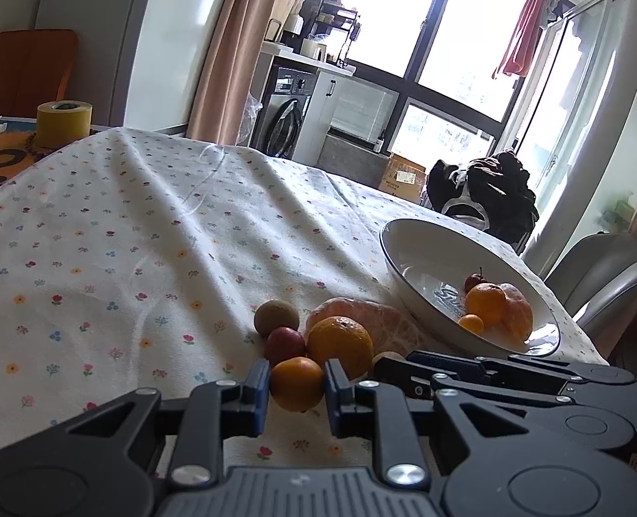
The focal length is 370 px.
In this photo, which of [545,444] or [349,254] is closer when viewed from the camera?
[545,444]

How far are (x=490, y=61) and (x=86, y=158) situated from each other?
2.843m

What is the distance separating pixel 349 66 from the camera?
260.4 cm

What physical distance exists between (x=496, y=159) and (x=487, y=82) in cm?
156.2

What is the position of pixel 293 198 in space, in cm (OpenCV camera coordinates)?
(-2.8, -6.9, 41.2)

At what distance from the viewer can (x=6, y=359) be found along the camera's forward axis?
13.7cm

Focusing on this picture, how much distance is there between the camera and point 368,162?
278.6 centimetres

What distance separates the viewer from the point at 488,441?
2.53 inches

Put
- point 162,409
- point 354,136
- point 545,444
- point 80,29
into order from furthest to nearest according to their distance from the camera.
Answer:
point 354,136 → point 80,29 → point 162,409 → point 545,444

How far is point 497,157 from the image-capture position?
1.249 m

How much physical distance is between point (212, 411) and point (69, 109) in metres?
0.496

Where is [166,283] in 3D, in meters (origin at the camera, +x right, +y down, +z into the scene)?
(-0.103, 0.016, 0.234)

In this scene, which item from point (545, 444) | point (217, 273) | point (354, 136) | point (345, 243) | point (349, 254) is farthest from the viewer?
point (354, 136)

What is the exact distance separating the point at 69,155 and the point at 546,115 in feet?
7.461

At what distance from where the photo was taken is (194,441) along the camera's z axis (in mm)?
67

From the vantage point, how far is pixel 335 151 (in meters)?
2.853

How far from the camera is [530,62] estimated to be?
1630 mm

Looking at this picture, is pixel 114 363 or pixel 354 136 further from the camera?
pixel 354 136

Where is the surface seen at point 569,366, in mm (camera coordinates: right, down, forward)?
(149, 60, 172)

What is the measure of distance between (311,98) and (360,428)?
227.9 centimetres

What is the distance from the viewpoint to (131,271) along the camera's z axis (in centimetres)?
23.0

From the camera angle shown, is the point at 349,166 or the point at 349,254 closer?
the point at 349,254

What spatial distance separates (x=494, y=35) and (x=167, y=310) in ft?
9.740
